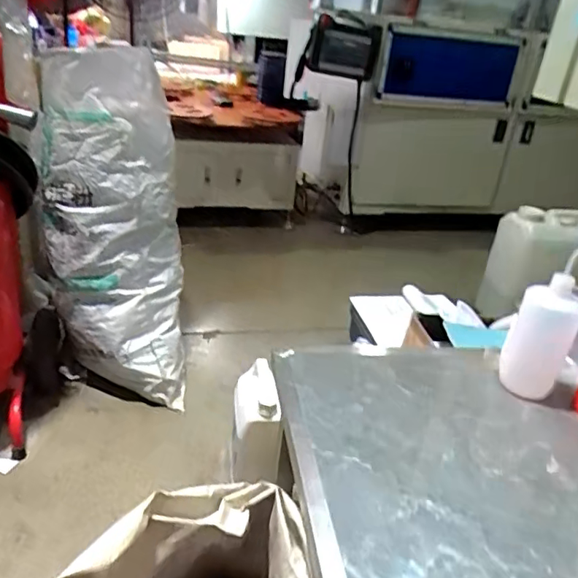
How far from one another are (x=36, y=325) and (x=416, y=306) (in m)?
1.126

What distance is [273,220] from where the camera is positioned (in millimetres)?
2693

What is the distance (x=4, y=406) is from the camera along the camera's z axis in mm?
1259

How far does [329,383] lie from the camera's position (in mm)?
849

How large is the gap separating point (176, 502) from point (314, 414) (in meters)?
0.228

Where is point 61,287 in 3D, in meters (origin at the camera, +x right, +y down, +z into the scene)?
(-0.582, -0.003, 1.367)

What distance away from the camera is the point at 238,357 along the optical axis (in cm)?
168.6

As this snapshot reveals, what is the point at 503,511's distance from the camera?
0.668 meters

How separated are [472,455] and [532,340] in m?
0.234

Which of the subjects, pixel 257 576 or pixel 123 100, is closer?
pixel 257 576

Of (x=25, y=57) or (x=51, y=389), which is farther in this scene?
(x=51, y=389)

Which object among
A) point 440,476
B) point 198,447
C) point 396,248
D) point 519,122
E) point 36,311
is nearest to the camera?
point 440,476

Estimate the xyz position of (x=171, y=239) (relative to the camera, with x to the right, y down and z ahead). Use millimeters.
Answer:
(-331, -140, 1498)

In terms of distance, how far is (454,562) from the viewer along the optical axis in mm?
598

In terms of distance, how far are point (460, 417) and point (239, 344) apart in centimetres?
101.2

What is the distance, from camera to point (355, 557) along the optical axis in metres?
0.589

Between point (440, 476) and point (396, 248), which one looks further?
point (396, 248)

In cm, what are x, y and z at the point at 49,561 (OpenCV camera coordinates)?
(-46.1, 52.4, 102.6)

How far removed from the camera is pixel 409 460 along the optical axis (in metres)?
0.728

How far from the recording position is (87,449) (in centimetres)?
128.5

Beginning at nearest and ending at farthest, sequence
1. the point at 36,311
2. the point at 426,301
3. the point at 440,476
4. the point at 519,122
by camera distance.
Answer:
the point at 440,476
the point at 36,311
the point at 426,301
the point at 519,122

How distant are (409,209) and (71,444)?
6.055 ft

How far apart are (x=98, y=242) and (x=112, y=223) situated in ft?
0.188
